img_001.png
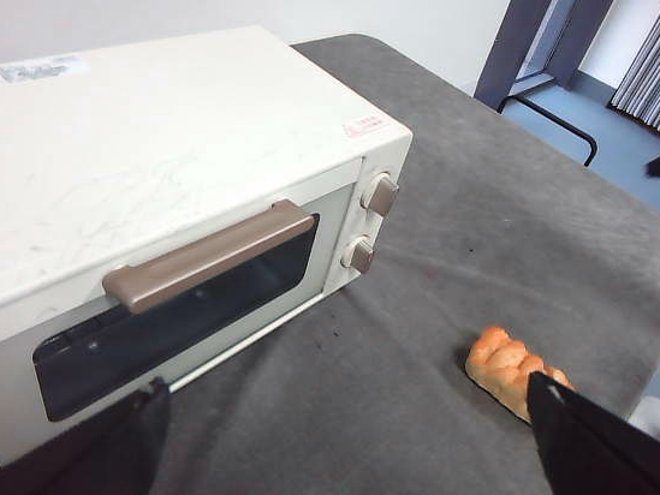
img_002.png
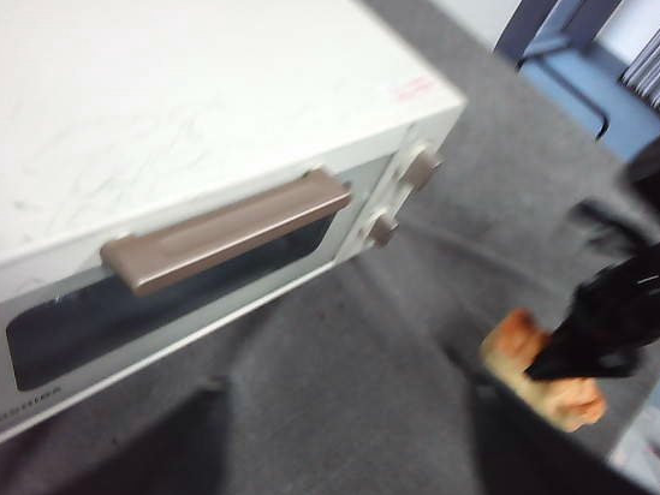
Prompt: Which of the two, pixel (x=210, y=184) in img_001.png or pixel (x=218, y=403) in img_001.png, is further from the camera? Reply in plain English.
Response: I'd go with pixel (x=218, y=403) in img_001.png.

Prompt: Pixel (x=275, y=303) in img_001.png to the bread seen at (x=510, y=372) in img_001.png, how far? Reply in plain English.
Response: Looks like 231 mm.

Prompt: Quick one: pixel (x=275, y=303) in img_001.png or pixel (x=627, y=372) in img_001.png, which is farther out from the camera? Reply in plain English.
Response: Pixel (x=627, y=372) in img_001.png is the farther one.

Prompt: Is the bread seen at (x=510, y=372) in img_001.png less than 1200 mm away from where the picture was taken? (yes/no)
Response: Yes

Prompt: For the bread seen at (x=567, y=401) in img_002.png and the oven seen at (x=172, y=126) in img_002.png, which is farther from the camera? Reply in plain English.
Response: The farther one is the bread.

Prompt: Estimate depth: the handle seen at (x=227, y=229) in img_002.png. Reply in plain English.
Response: Looks like 268 mm.

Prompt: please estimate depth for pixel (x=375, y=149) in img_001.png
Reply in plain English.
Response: The camera is 435 mm from pixel (x=375, y=149) in img_001.png.

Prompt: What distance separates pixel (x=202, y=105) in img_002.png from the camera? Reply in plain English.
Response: Close to 299 mm.

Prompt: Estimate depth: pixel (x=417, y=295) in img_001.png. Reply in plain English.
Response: Maybe 618 mm.

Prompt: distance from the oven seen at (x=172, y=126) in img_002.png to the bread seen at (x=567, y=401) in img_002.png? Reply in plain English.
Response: Somewhere around 374 mm.

